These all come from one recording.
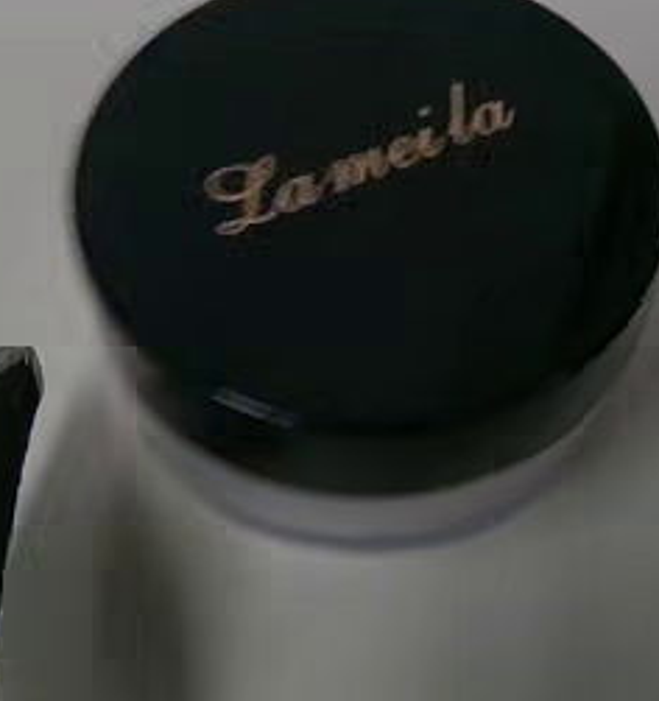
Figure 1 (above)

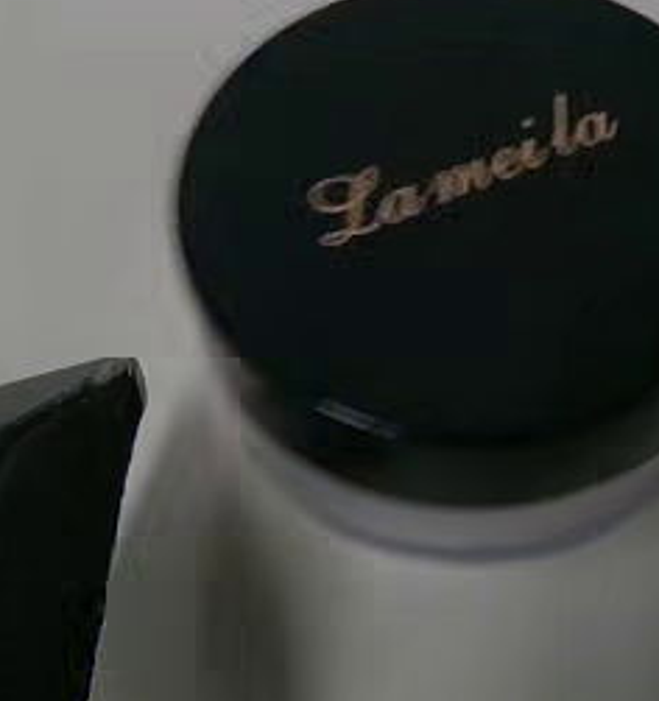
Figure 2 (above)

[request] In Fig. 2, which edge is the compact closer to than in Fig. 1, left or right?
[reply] right
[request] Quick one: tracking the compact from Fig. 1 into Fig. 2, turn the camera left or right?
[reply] right
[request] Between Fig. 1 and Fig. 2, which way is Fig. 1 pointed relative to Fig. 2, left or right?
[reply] right
